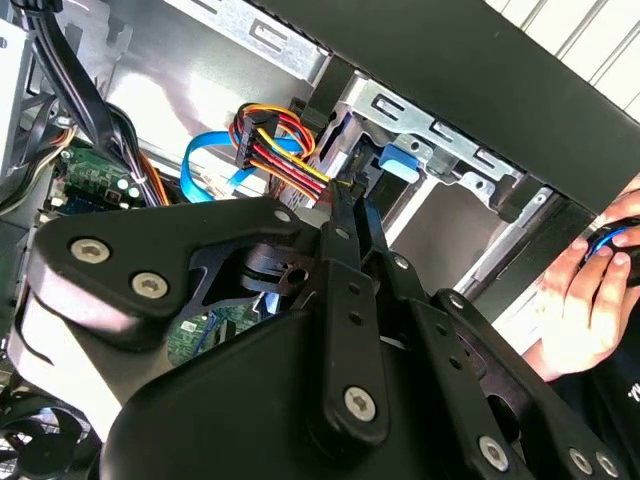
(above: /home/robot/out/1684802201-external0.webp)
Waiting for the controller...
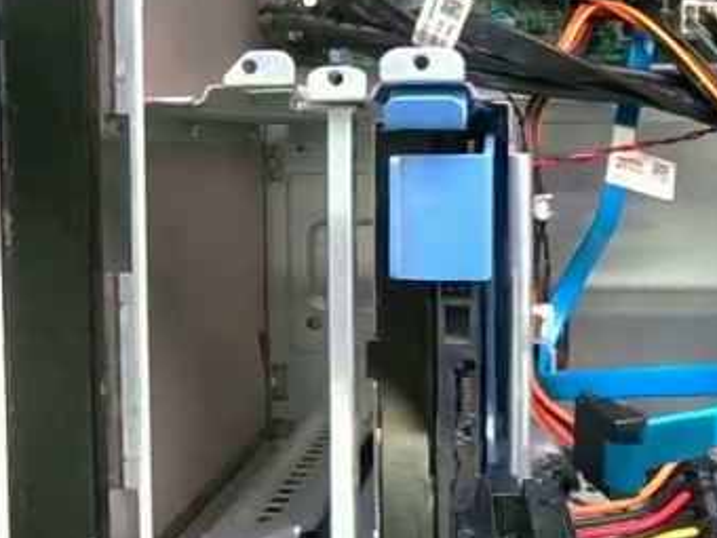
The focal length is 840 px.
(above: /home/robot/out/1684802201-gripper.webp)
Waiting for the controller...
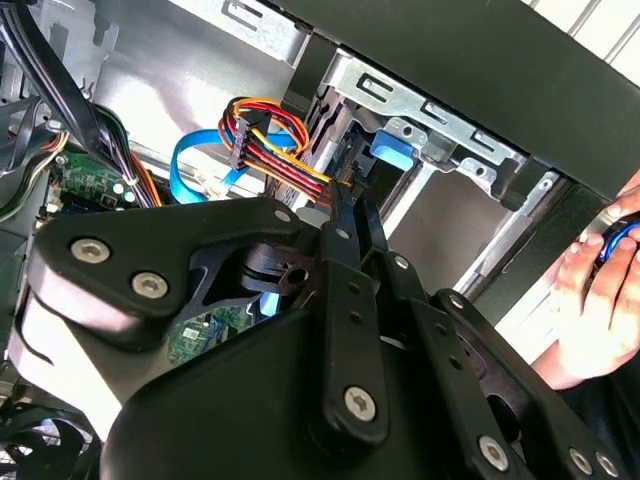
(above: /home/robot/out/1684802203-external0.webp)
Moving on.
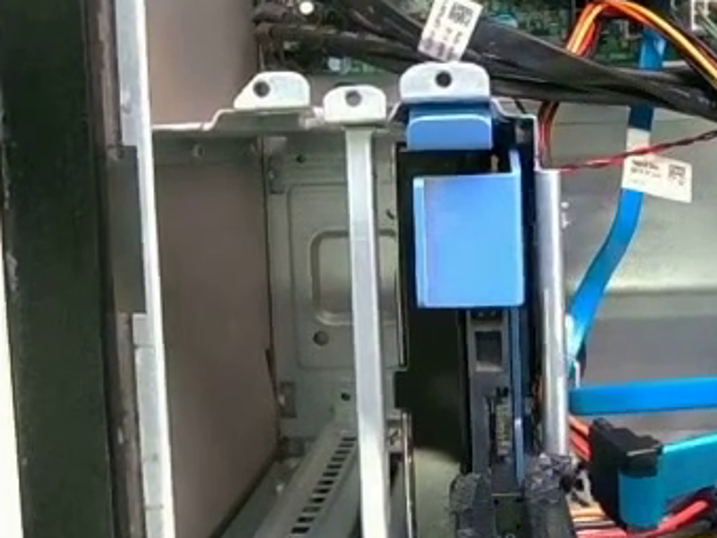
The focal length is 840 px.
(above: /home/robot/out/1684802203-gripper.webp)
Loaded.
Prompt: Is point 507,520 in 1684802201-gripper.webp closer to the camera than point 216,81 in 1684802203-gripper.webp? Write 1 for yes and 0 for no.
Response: 1

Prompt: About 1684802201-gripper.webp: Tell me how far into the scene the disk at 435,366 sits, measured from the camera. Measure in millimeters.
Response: 182 millimetres

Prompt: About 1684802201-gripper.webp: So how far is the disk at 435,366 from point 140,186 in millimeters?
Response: 72 millimetres

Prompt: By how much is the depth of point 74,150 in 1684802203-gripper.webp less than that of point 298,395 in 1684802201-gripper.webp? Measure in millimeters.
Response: 189 millimetres

